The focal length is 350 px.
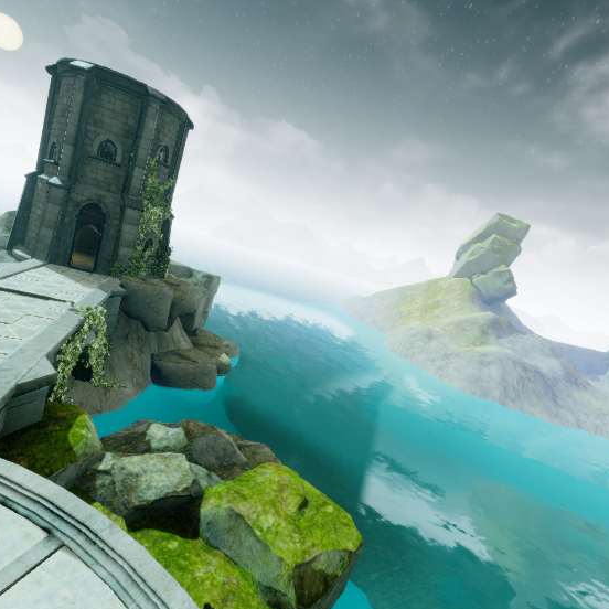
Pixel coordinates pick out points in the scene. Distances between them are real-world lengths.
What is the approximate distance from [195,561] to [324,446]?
27536 mm

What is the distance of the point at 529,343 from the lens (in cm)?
4577

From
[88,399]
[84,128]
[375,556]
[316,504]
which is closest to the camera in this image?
[316,504]

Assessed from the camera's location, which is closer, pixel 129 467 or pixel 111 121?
pixel 129 467

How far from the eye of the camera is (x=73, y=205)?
1709cm

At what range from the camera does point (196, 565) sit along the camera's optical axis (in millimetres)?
7251

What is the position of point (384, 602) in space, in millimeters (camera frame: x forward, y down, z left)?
(17265, 14227, -3776)

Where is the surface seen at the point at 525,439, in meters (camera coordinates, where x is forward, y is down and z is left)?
(32.74, 12.06, -19.66)

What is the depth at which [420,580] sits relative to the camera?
721 inches

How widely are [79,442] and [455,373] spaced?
126ft

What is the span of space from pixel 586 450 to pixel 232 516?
3837 cm

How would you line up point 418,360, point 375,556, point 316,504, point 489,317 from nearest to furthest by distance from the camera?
1. point 316,504
2. point 375,556
3. point 418,360
4. point 489,317

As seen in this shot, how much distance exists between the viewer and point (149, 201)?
19181 mm

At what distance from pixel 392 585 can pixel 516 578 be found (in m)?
11.0

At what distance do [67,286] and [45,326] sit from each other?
5.51 meters

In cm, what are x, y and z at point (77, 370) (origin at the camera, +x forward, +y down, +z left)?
(1486, 285, 984)

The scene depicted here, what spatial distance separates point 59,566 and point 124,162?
18.4 m

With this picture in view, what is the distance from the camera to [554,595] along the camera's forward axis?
22239mm

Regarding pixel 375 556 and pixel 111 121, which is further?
pixel 375 556

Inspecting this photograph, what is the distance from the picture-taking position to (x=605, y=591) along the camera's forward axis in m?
21.7

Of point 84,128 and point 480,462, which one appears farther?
point 480,462

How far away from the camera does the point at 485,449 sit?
104 ft

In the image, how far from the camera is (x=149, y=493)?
26.1 feet
